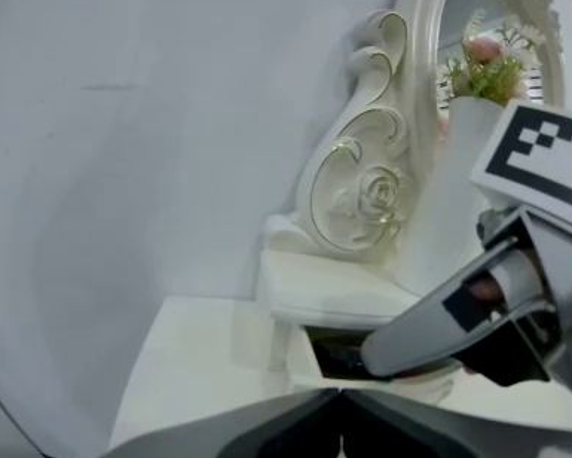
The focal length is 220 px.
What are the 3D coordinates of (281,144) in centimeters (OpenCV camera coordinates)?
(-0.7, -10.3, 28.0)

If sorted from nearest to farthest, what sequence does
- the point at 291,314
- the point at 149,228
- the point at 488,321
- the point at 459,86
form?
the point at 488,321, the point at 291,314, the point at 459,86, the point at 149,228

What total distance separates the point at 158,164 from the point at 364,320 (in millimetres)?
282

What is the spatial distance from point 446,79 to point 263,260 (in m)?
0.333

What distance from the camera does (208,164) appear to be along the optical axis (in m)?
0.275

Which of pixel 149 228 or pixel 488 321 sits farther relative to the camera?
pixel 149 228

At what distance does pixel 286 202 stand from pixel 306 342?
186mm

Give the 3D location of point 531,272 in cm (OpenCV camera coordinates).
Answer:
(10.8, 1.4, 6.2)

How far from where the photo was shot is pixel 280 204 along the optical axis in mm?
291

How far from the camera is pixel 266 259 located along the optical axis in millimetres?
244

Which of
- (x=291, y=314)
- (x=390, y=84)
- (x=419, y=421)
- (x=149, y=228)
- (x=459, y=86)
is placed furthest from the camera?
(x=149, y=228)

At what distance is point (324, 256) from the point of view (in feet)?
0.924

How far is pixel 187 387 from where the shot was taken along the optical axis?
0.163 meters

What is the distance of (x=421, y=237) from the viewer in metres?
0.221

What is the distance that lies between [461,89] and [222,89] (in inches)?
10.56

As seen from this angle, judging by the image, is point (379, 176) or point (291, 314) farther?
point (379, 176)

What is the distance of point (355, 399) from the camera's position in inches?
3.05

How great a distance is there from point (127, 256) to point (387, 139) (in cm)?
36.0

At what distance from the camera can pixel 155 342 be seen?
0.677 ft

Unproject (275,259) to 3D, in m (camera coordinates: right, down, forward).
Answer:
(-0.012, 0.033, 0.247)

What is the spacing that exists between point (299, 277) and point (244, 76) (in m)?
0.242

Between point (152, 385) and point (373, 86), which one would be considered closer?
point (152, 385)

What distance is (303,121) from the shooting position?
27.8 cm
